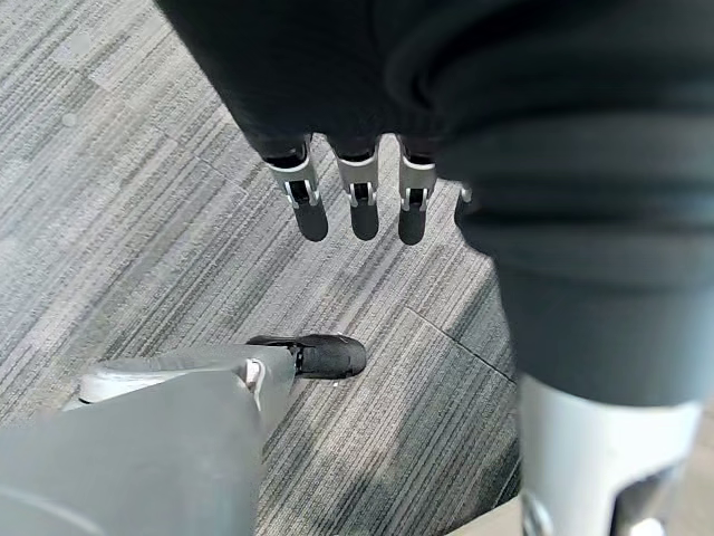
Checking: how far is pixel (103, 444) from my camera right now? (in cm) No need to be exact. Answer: That's 12 cm.
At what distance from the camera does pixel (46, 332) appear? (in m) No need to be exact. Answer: Its depth is about 0.49 m.
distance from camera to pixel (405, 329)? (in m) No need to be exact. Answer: It's roughly 0.53 m from the lens.
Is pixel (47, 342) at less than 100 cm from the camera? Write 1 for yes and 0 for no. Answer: 1
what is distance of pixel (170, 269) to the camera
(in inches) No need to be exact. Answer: The camera is 20 in from pixel (170, 269).
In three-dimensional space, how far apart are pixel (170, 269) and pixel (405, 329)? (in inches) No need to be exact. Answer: My estimate is 15 in.
